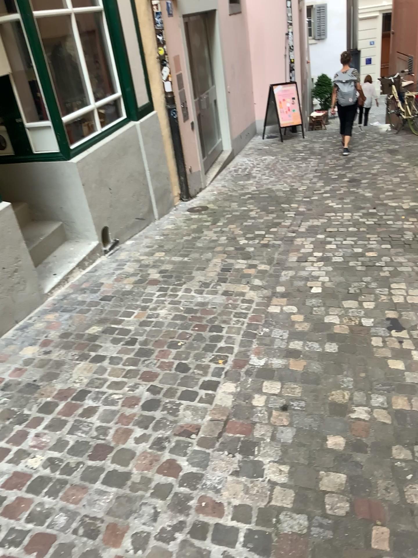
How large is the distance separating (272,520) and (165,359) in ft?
3.79

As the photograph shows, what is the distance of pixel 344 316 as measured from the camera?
291 cm

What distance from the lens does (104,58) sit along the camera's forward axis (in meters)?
4.34

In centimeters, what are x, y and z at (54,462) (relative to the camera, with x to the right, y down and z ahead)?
(-65, 79, 195)

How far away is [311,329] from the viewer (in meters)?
2.82

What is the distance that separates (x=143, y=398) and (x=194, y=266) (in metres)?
1.72

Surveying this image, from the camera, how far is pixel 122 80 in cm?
458

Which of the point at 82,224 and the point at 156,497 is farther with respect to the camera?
the point at 82,224

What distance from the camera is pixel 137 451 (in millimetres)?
1983

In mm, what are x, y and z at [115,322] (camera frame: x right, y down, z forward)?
(-610, 327, 3055)

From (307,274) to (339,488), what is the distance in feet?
6.56

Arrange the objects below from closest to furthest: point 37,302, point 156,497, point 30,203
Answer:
point 156,497 → point 37,302 → point 30,203

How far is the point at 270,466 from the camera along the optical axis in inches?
73.4

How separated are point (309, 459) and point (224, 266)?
2137 millimetres

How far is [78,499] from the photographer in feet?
5.81

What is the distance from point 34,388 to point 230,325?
1200 mm

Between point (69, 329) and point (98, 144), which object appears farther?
point (98, 144)

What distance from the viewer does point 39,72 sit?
3465mm

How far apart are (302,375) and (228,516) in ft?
3.01

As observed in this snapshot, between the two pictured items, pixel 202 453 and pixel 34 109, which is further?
pixel 34 109

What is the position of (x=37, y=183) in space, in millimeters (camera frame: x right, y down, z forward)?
(-1467, -770, 3980)

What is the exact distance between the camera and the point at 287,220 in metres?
4.91

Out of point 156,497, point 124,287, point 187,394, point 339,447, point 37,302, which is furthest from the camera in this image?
point 124,287
